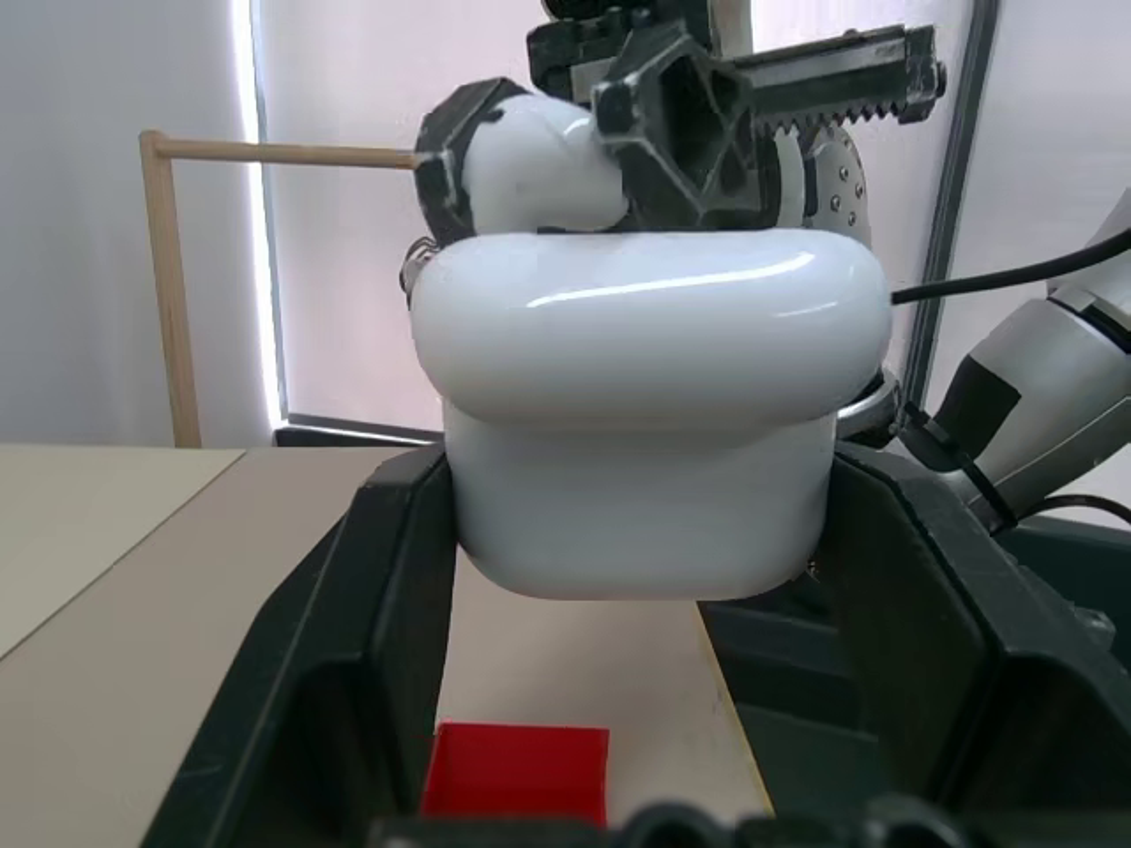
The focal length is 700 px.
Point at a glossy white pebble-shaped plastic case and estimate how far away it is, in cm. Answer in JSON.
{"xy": [645, 387], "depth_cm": 7.3}
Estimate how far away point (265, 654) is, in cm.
6.2
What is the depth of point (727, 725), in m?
0.340
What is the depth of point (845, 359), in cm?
7.2
